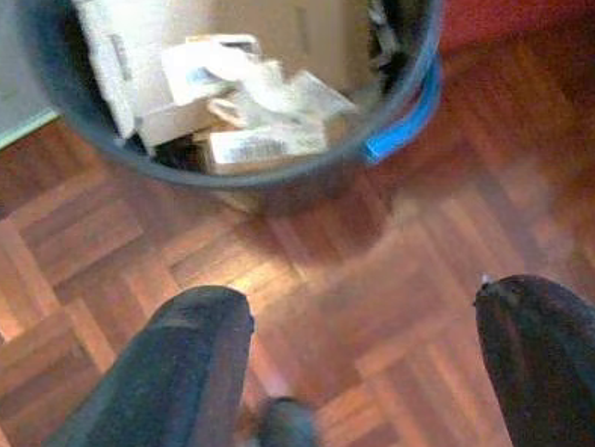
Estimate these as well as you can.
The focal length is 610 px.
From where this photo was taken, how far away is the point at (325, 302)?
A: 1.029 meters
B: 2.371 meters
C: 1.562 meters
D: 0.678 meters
D
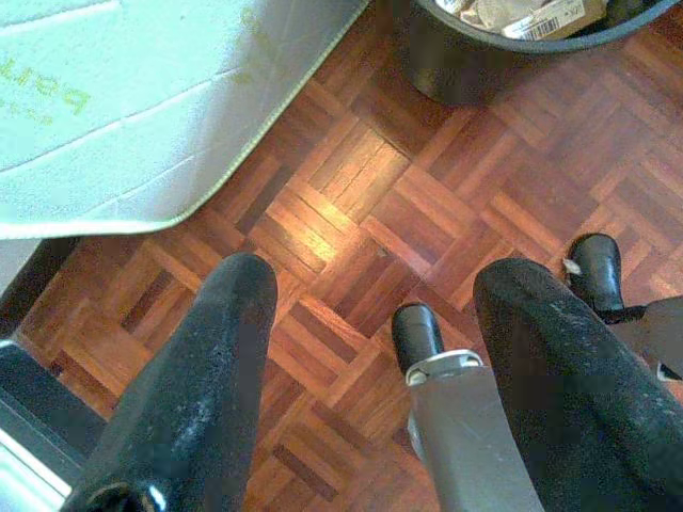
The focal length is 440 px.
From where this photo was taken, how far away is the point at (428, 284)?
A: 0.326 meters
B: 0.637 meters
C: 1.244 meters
B
